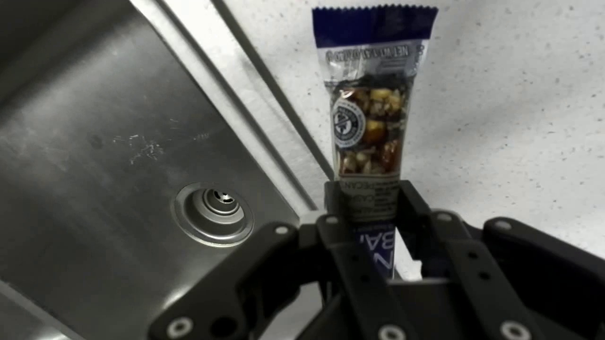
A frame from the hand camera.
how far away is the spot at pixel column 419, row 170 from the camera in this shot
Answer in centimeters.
26.0cm.
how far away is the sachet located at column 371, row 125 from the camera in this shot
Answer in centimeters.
13.9cm.
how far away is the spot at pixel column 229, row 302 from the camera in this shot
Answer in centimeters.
8.6cm.
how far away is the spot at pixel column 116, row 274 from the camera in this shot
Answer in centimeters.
51.1cm.
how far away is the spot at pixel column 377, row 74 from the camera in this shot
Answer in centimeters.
13.1cm.
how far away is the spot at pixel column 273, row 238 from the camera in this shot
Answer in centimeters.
11.6cm.
